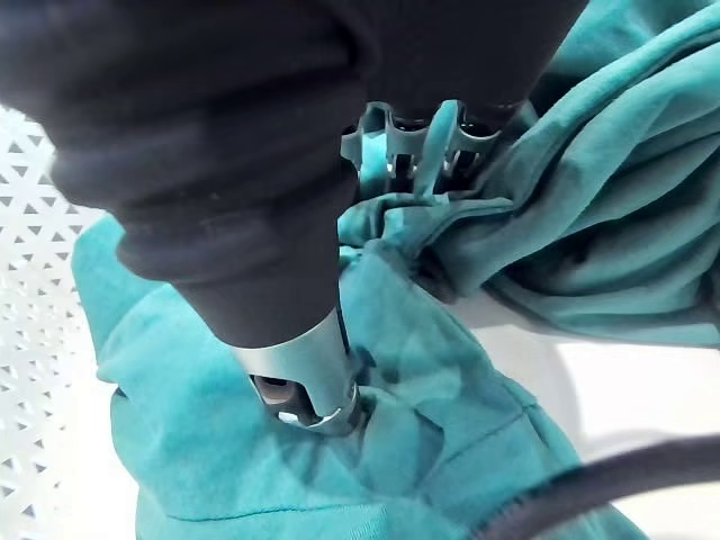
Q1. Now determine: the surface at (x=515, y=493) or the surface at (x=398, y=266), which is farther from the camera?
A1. the surface at (x=398, y=266)

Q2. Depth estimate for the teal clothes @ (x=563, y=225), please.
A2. approx. 124 mm

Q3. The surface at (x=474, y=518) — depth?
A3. approx. 113 mm

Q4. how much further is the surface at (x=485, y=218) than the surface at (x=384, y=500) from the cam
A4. approx. 35 mm

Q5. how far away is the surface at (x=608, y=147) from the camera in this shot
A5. approx. 107 mm

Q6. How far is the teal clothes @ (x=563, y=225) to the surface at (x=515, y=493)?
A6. approx. 95 mm

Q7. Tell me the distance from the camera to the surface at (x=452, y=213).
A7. approx. 139 mm

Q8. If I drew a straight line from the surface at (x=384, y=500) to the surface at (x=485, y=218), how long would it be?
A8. approx. 111 mm

